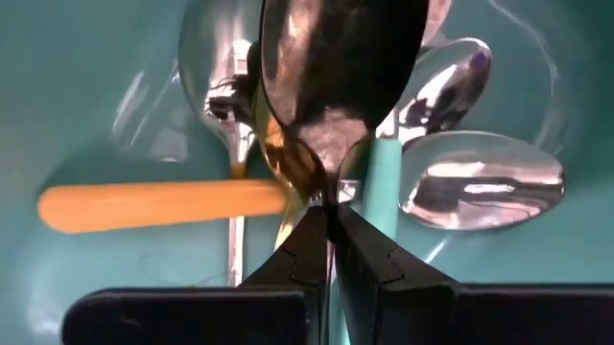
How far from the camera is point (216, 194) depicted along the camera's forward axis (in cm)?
11.1

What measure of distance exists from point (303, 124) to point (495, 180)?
77mm

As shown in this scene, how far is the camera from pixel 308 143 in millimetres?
97

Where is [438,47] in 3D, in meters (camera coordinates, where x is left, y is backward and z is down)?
(-0.047, -0.108, -0.043)

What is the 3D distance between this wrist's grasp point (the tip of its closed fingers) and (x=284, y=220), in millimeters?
22

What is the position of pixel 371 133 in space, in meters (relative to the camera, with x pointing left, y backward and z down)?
(-0.021, -0.098, -0.012)

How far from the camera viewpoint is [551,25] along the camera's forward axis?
4.23 inches

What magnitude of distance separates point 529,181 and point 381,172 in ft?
0.188

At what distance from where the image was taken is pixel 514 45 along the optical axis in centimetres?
11.1

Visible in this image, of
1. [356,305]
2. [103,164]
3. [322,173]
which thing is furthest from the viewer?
[103,164]

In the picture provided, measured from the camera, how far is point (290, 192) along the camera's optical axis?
0.367 ft

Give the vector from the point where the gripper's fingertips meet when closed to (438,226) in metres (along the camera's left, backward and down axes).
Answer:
(-0.042, -0.013, 0.004)

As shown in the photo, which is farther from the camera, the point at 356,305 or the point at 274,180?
the point at 274,180

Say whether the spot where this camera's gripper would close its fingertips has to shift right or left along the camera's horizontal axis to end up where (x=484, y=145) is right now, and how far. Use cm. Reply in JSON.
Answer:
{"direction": "right", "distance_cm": 5.6}

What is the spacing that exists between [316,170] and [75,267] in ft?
0.387

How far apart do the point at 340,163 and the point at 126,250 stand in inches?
3.97

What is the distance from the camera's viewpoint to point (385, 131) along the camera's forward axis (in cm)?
11.3

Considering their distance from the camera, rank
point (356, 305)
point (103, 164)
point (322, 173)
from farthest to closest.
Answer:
1. point (103, 164)
2. point (322, 173)
3. point (356, 305)

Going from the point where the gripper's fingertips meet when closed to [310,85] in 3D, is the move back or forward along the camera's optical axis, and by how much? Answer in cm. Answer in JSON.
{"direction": "back", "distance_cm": 1.8}

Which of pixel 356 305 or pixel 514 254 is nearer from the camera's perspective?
pixel 356 305

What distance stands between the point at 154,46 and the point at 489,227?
0.471 feet

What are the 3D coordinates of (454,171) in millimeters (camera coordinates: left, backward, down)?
(-56, -117, 0)

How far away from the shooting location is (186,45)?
0.106 metres

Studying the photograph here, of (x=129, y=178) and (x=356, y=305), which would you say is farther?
(x=129, y=178)

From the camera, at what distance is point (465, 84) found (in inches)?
4.36

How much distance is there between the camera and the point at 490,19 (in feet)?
0.355

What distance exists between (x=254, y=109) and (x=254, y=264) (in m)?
0.066
